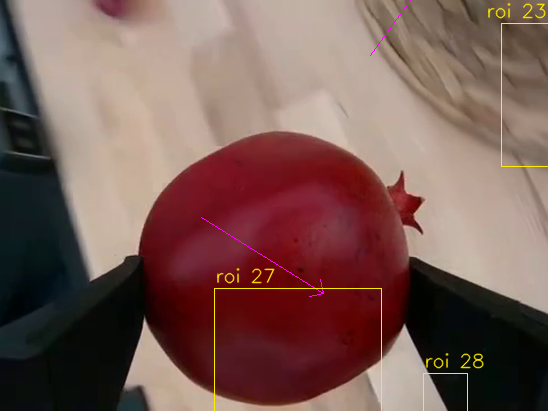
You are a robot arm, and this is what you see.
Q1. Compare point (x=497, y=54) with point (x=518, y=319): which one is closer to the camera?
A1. point (x=518, y=319)

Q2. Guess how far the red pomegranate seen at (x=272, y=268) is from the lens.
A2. 8.2 centimeters

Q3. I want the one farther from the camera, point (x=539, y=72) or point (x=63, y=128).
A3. point (x=63, y=128)

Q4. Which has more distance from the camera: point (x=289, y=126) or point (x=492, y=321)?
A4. point (x=289, y=126)

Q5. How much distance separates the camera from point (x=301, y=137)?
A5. 10.0 centimeters

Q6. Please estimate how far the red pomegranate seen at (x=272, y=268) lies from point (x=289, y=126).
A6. 21.0 centimeters

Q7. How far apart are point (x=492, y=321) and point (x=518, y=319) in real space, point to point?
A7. 0.4 centimeters

